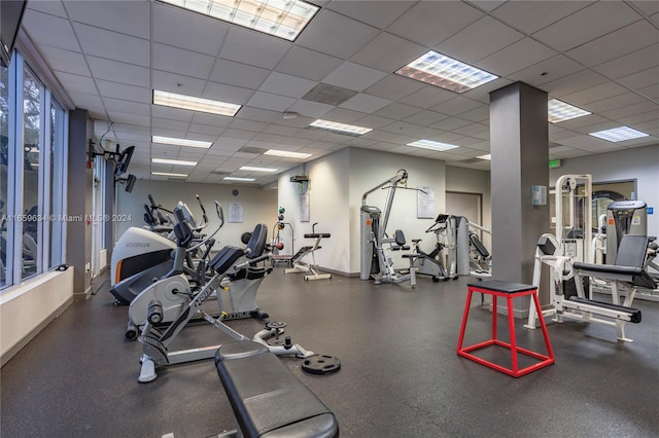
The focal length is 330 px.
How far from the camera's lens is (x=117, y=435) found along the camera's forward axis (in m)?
1.77

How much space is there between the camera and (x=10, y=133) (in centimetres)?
304

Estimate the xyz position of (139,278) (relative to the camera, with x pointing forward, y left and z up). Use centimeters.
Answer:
(405, 234, -73)

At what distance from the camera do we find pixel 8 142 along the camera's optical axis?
118 inches

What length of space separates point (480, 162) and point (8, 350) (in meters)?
9.45

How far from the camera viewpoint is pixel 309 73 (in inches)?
148

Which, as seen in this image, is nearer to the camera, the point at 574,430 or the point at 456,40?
the point at 574,430

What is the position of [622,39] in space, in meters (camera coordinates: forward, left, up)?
(3.05, -2.72, 1.67)

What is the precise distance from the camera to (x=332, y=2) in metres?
2.57

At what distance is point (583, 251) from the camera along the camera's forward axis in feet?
14.8

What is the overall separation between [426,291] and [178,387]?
4.31 meters

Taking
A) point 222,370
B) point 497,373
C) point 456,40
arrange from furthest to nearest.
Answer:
point 456,40 > point 497,373 > point 222,370

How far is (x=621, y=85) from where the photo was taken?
4039 mm

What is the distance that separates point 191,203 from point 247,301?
10073 mm

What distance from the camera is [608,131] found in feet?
19.5

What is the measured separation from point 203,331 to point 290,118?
3.38 metres

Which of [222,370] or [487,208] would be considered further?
[487,208]

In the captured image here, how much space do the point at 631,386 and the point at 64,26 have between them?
521 centimetres

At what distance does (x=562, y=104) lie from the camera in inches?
184

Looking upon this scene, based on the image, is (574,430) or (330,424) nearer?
(330,424)

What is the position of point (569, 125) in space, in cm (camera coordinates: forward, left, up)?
(559, -408, 158)

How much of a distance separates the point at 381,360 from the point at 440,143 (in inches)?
208

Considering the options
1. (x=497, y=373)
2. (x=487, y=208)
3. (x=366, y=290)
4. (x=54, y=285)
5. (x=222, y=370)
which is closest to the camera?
(x=222, y=370)
